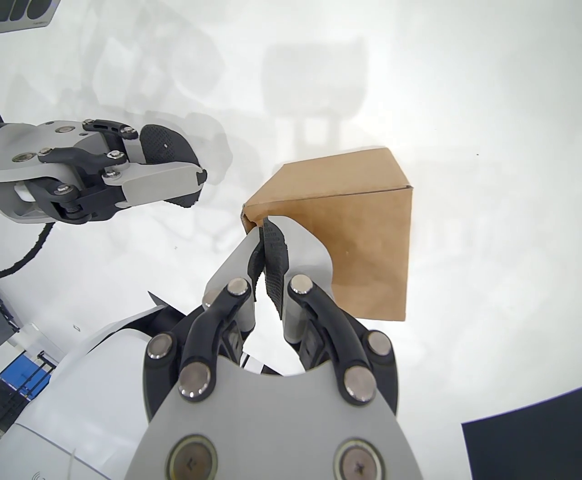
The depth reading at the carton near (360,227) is 0.103m.
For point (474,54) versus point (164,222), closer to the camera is point (474,54).
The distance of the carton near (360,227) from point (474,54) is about 0.131m.
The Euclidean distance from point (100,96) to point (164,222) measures 0.139m.
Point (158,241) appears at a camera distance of 0.279m.
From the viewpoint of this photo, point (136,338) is 0.399m away.
